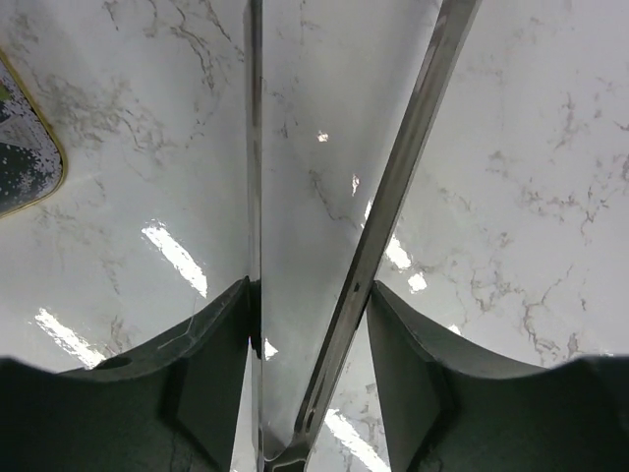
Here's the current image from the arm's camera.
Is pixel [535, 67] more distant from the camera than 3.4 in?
Yep.
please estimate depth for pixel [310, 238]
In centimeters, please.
Approximately 15.0 cm.
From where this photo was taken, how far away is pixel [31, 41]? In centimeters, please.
Approximately 12.0 cm.
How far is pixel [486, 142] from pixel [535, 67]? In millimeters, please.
Approximately 30 mm.
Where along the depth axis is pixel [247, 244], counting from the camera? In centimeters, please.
Approximately 14.8 cm.
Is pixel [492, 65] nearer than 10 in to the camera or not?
Yep.
